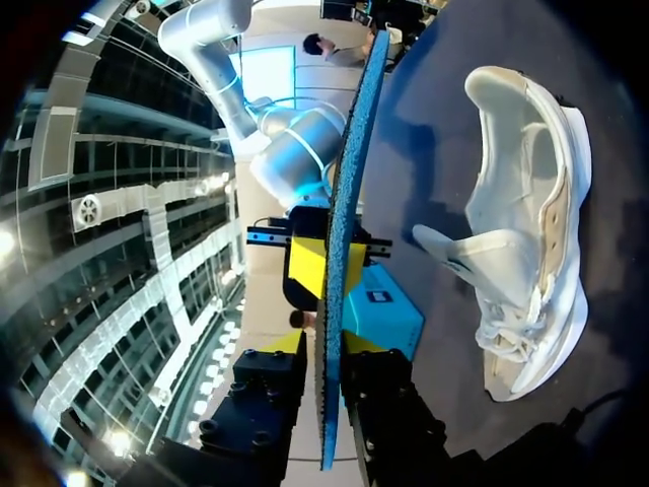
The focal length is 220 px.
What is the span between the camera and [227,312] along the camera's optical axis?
628.2 cm

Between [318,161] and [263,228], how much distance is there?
18.8 centimetres

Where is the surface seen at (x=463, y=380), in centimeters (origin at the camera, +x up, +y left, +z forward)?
(-19.8, -21.1, 22.3)

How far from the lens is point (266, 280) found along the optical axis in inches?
109.63

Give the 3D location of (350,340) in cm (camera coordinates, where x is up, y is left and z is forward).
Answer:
(-4.3, -1.3, 9.4)

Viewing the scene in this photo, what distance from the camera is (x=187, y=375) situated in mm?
4290

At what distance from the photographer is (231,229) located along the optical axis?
6.856m

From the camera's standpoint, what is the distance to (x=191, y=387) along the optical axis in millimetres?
4114

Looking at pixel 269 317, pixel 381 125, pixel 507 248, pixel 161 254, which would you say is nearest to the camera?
pixel 507 248

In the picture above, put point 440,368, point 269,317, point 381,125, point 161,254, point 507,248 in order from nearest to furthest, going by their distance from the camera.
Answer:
point 507,248 → point 440,368 → point 381,125 → point 269,317 → point 161,254

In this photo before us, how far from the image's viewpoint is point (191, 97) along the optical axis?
13.082 feet

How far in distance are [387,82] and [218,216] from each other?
288.16 inches

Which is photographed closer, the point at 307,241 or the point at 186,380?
the point at 307,241

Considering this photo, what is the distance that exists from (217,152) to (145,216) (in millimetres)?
3401

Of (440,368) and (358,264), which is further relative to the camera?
(440,368)

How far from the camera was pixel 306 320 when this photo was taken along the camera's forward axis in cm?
202.9

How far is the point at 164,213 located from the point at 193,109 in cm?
302.8

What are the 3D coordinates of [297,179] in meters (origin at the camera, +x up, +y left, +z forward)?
(0.111, 0.041, 0.331)

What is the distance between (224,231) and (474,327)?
722.7 cm

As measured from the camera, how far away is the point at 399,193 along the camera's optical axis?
54.2 centimetres

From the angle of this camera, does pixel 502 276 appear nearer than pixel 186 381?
Yes

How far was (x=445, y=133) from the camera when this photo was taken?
29.5 centimetres

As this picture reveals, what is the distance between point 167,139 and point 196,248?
3.189 m
